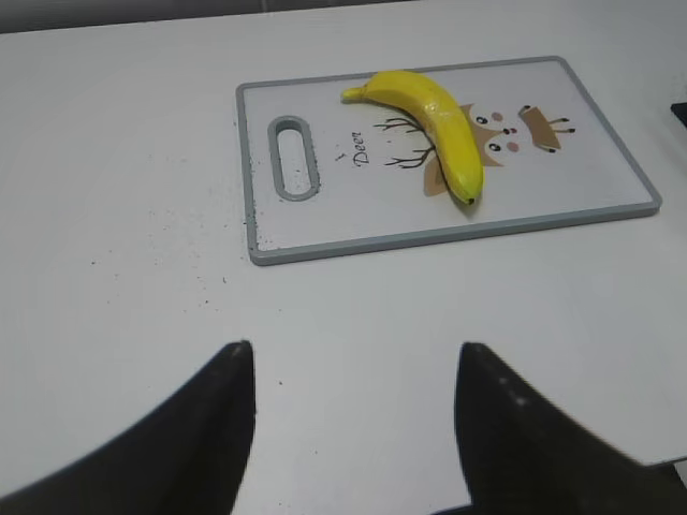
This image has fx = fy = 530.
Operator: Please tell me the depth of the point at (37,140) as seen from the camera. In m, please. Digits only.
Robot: 0.529
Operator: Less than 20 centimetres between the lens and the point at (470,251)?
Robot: No
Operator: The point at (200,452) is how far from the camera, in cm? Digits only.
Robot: 8.1
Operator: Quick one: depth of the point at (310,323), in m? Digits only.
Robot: 0.404
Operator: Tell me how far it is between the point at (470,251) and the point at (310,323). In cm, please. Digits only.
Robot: 14.7
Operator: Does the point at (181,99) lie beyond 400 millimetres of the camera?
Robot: Yes
